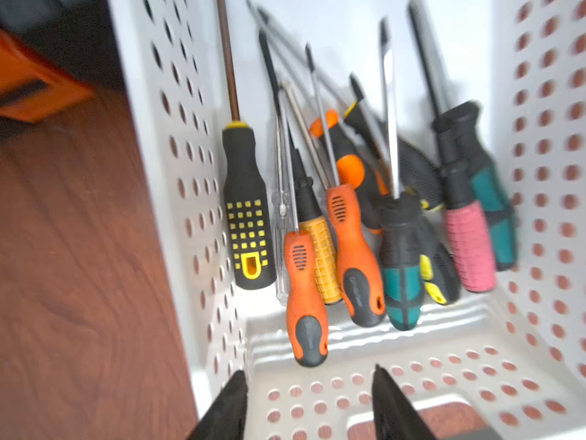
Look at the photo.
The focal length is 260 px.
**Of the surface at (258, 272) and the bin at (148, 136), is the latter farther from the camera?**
nope

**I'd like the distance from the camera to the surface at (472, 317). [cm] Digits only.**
20.2

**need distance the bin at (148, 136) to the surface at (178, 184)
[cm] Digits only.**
2.1

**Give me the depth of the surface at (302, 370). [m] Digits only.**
0.195

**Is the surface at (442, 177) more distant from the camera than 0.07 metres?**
yep

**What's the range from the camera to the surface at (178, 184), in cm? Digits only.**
11.2

